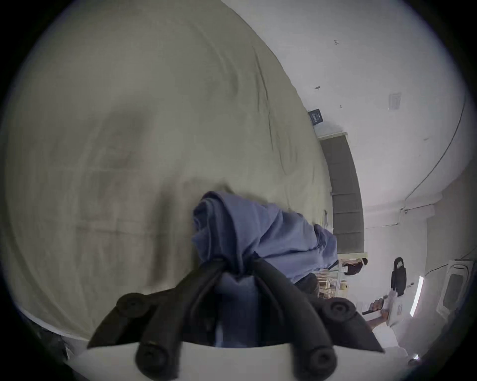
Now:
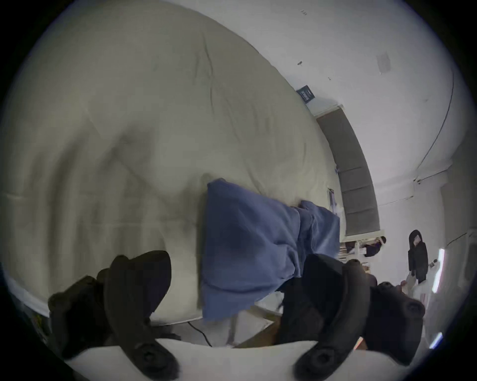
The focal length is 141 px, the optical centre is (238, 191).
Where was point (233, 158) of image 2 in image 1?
[277, 184]
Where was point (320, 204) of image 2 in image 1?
[317, 223]
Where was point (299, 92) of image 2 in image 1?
[310, 114]
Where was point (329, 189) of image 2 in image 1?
[324, 210]
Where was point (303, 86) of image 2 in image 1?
[315, 109]
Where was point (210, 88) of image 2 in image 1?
[264, 114]
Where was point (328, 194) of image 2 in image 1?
[323, 214]
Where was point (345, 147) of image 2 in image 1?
[342, 172]
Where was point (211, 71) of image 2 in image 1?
[262, 94]
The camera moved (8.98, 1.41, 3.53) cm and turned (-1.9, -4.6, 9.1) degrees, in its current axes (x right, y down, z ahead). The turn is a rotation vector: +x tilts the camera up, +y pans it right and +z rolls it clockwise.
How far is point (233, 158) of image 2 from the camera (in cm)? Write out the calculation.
Match in image 1: (277, 184)
Lens distortion: small
With the camera's turn undone = (277, 184) rotated by (1.9, 4.6, -9.1) degrees = (288, 172)
Shift in x = 288 - 233 = 55 px
Pixels from centre = 288 - 238 = 50 px
Depth = (focal length * move right - pixels from centre * move ahead) / shift = (141 * 8.98 - 50 * 3.53) / 55 = (1266.18 - 176.5) / 55 = 1089.68 / 55 = 19.8 cm
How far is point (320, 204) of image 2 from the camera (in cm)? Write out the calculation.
Match in image 1: (317, 223)
Lens distortion: too large to triangulate
Depth: about 48.7 cm
